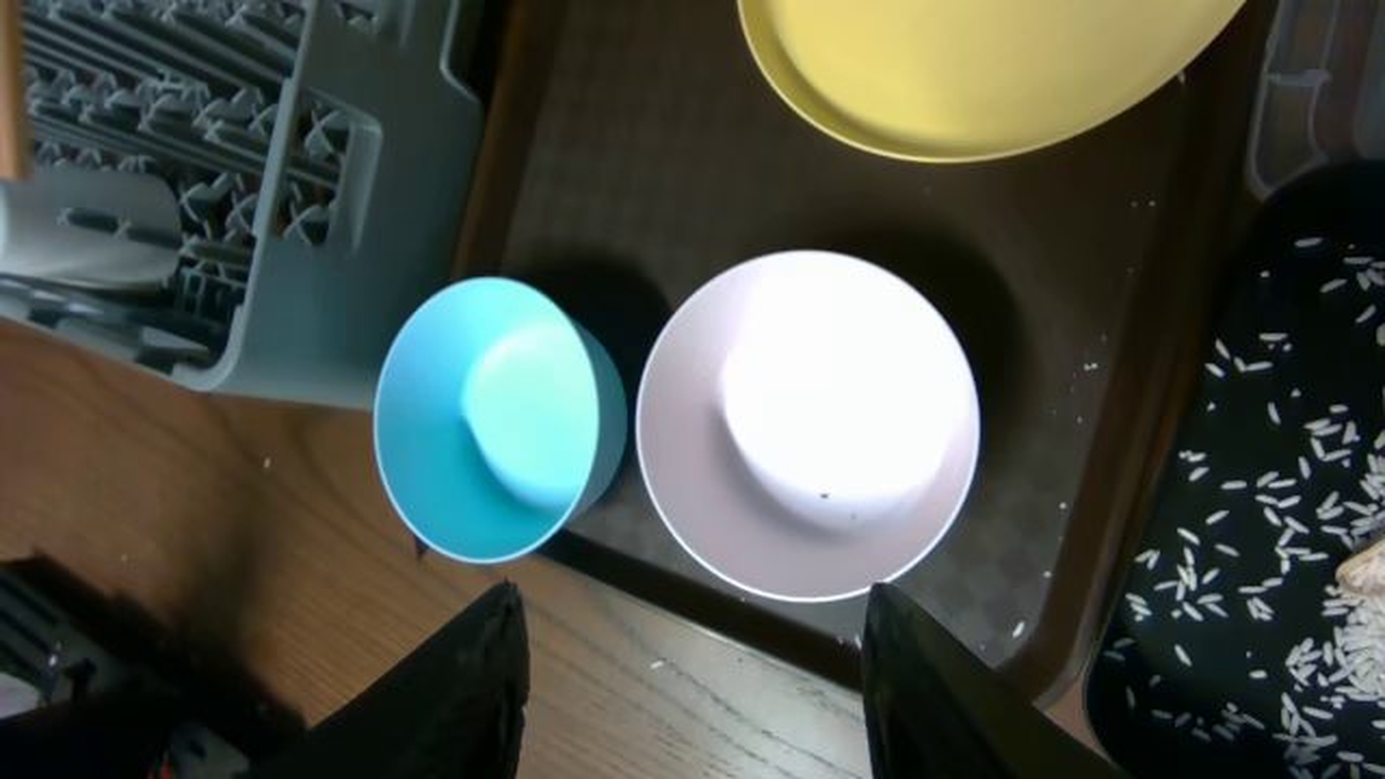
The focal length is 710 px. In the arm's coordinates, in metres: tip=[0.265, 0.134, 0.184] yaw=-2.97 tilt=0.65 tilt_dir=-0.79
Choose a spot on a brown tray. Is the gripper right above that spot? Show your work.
Brown tray: at (656, 174)
Where the gripper would land: (883, 523)
Error right in the image ≈ -0.099 m
Error up in the image ≈ 0.152 m
Image right, in the arm's axes = (cos(yaw), sin(yaw)) = (cos(-2.97), sin(-2.97)) = (-0.985, -0.171)
Image up, in the arm's axes = (-sin(yaw), cos(yaw)) = (0.171, -0.985)
Move = error right × image right + error up × image up = -0.099 × (-0.985, -0.171) + 0.152 × (0.171, -0.985) = (0.124, -0.133) m
New position = tip + move = (0.265, 0.134) + (0.124, -0.133) = (0.389, 0.001) m
Distance to move = √(0.124² + (-0.133)²) = 0.182 m
Lined up (within 0.02 m)? 0.182 ≥ 0.02, so no
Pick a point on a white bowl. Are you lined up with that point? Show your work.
White bowl: at (810, 412)
Where the gripper would land: (883, 523)
Error right in the image ≈ -0.029 m
Error up in the image ≈ 0.043 m
Image right, in the arm's axes = (cos(yaw), sin(yaw)) = (cos(-2.97), sin(-2.97)) = (-0.985, -0.171)
Image up, in the arm's axes = (-sin(yaw), cos(yaw)) = (0.171, -0.985)
Move = error right × image right + error up × image up = -0.029 × (-0.985, -0.171) + 0.043 × (0.171, -0.985) = (0.036, -0.037) m
New position = tip + move = (0.265, 0.134) + (0.036, -0.037) = (0.301, 0.097) m
Distance to move = √(0.036² + (-0.037)²) = 0.052 m
Lined up (within 0.02 m)? 0.052 ≥ 0.02, so no
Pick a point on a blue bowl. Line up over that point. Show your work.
Blue bowl: at (503, 412)
Where the gripper would land: (883, 523)
Error right in the image ≈ -0.183 m
Error up in the image ≈ 0.046 m
Image right, in the arm's axes = (cos(yaw), sin(yaw)) = (cos(-2.97), sin(-2.97)) = (-0.985, -0.171)
Image up, in the arm's axes = (-sin(yaw), cos(yaw)) = (0.171, -0.985)
Move = error right × image right + error up × image up = -0.183 × (-0.985, -0.171) + 0.046 × (0.171, -0.985) = (0.188, -0.014) m
New position = tip + move = (0.265, 0.134) + (0.188, -0.014) = (0.453, 0.120) m
Distance to move = √(0.188² + (-0.014)²) = 0.189 m
Lined up before moving (within 0.02 m)? 0.189 ≥ 0.02, so no
